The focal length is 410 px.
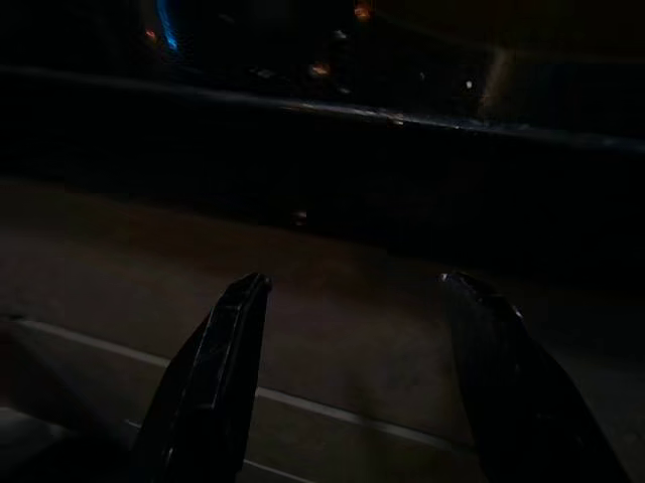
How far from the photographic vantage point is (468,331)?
97 mm

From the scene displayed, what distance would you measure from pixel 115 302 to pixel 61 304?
0.064 m

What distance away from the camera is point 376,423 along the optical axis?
10.75 inches

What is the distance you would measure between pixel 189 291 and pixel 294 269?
78mm

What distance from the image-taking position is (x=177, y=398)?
71 mm

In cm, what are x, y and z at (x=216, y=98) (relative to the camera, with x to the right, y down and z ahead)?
(-2.5, -3.2, 9.5)

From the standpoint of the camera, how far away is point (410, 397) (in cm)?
23.3

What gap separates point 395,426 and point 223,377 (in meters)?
0.228

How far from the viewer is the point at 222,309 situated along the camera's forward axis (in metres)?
0.090

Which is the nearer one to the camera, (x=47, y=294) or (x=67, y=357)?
(x=47, y=294)

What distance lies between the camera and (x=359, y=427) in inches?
11.32

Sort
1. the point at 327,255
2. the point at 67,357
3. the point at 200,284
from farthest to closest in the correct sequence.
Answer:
the point at 67,357, the point at 200,284, the point at 327,255

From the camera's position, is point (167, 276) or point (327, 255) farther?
point (167, 276)

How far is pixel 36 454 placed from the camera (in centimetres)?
81.5

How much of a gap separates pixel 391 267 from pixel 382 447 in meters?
0.213

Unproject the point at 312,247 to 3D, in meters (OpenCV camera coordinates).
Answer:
(-0.004, 0.004, 0.152)

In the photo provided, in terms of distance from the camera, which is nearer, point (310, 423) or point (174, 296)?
point (174, 296)

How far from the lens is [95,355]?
356 mm

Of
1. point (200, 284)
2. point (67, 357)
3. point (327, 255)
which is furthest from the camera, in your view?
point (67, 357)

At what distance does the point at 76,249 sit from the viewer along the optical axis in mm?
220

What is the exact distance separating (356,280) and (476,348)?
0.073 metres

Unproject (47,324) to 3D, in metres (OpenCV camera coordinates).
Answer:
(-0.223, 0.072, 0.332)

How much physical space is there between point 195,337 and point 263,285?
0.99 inches
